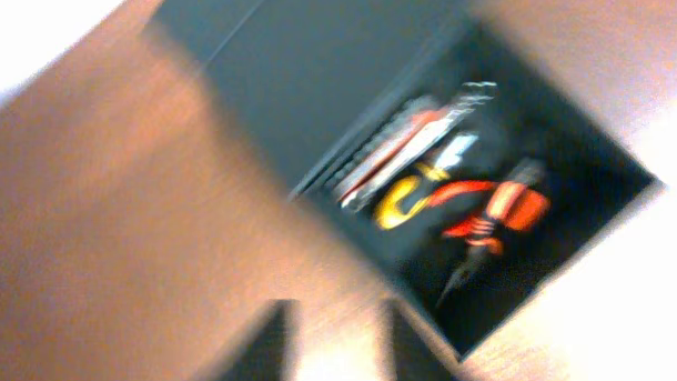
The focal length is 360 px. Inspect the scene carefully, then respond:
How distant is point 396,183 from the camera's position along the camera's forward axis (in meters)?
0.347

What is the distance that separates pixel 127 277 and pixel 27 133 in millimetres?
191

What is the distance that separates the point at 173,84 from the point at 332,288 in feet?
0.864

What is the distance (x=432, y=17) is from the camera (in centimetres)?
27.1

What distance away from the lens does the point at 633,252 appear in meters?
0.331

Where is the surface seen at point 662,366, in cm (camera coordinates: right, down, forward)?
(30.7, 16.6, 33.7)

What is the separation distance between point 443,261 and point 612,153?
16.6 centimetres

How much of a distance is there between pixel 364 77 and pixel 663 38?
0.275 meters

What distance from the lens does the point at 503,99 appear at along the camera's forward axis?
331 mm

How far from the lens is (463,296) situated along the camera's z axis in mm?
341

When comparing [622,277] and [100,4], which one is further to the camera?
[100,4]

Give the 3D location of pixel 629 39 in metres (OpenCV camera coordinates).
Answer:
(0.261, -0.135, 0.317)

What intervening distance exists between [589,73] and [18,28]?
1.795 feet

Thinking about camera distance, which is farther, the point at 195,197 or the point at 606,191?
the point at 195,197

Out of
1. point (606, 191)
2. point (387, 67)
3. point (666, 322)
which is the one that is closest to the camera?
point (387, 67)

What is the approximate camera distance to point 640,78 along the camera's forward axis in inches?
12.54

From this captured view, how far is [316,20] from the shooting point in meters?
0.317

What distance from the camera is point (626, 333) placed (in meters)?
0.338

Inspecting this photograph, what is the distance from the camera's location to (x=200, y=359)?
389 mm

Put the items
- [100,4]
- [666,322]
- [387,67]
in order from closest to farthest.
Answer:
[387,67]
[666,322]
[100,4]

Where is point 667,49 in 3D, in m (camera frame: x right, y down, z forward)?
(0.292, -0.125, 0.314)

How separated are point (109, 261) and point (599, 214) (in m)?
0.475

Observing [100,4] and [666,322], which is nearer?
[666,322]
